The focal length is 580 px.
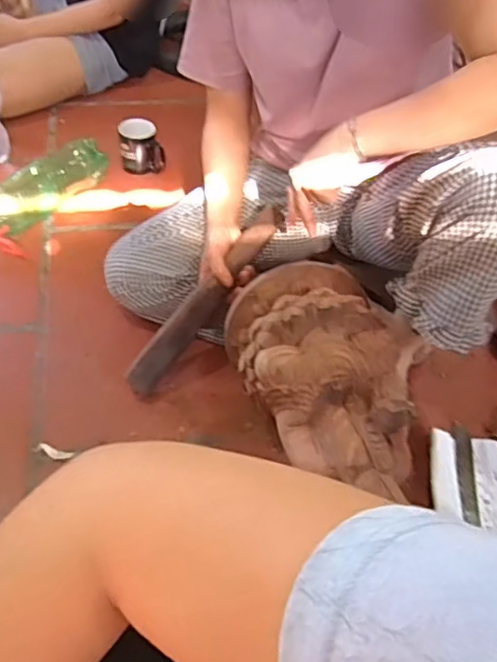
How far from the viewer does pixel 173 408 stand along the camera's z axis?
0.91m

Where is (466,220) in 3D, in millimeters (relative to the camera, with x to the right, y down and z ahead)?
(242, -125, 666)

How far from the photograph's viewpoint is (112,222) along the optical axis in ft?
3.94

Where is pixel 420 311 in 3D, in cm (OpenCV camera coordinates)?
(22.0, -2.7, 76.9)

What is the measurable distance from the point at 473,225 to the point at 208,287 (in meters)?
0.40

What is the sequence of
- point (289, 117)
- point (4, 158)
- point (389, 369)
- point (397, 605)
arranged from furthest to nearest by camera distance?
1. point (4, 158)
2. point (289, 117)
3. point (389, 369)
4. point (397, 605)

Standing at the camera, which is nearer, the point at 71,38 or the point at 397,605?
the point at 397,605

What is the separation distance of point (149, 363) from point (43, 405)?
17.9 centimetres

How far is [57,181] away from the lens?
1.30m

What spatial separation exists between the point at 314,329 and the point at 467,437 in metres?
0.34

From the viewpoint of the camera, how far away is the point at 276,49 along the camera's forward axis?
0.84m

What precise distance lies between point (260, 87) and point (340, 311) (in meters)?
0.38

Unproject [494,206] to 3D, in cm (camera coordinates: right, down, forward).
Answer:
(26.2, -13.4, 64.1)

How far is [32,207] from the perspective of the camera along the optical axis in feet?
3.87

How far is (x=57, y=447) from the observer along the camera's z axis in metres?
0.86

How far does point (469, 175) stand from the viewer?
0.66 m

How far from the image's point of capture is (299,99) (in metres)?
0.86

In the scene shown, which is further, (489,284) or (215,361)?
(215,361)

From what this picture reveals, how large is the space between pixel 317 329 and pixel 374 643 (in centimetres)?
60.8

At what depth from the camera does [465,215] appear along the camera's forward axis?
0.66 m

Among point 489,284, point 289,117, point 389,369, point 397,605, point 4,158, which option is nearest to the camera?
point 397,605

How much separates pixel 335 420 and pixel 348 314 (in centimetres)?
14.4

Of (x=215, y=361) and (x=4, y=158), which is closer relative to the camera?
(x=215, y=361)
